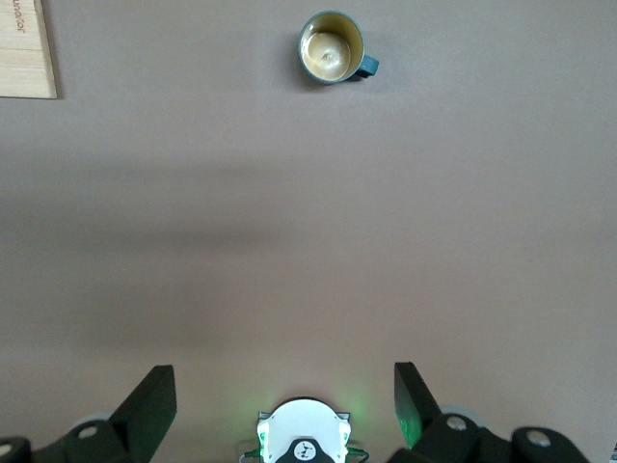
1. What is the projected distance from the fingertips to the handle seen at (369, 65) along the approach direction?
Projected onto the approach axis, the distance from the fingertips to the handle seen at (369, 65) comes to 35.0 cm.
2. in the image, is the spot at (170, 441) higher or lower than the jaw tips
The spot at (170, 441) is lower in the image.
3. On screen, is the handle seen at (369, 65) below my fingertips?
No.
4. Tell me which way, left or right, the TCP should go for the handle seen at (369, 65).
In this image, the handle seen at (369, 65) sits on the gripper's right.
